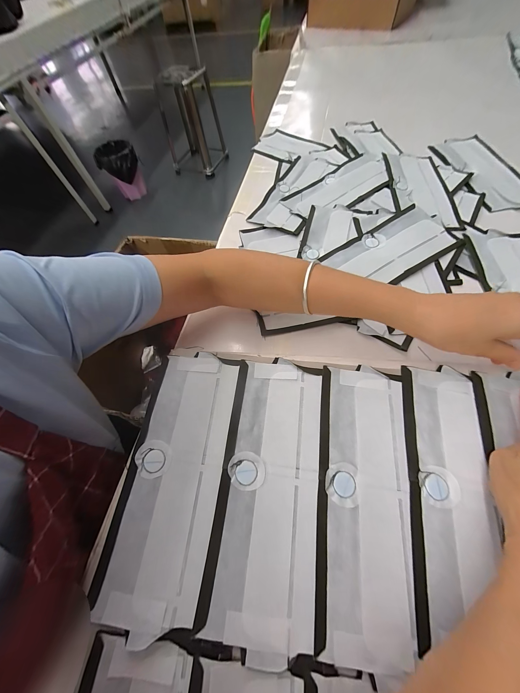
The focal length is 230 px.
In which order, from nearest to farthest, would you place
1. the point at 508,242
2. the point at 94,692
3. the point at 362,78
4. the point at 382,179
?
the point at 94,692 → the point at 508,242 → the point at 382,179 → the point at 362,78

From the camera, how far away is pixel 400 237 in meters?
0.370

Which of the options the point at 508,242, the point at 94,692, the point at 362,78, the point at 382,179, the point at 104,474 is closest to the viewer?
the point at 94,692

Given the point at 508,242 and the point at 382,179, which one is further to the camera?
the point at 382,179

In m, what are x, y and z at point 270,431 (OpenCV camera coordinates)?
(0.011, 0.091, 0.247)

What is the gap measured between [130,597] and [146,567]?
0.021 metres

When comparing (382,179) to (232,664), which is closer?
(232,664)

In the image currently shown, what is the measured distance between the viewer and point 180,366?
0.278 metres

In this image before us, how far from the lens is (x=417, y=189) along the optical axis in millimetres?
424

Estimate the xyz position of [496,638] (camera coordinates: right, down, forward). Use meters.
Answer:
(0.137, 0.169, 0.133)

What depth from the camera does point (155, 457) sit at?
0.238 metres

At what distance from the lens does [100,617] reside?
0.185 m

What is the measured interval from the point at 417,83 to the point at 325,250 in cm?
89.9

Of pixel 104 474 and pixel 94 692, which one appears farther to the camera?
pixel 104 474

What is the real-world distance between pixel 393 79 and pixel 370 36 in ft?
0.542

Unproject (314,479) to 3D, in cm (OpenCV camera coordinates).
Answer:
(5.3, 13.0, 22.4)

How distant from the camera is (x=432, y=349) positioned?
12.03 inches

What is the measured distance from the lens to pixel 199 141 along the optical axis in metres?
1.698

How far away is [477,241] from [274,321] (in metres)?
0.357

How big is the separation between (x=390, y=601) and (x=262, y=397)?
0.195 meters

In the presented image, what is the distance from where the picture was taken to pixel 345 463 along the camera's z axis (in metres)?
0.227

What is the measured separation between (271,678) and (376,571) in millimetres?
108

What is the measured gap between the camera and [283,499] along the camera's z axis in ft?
0.723
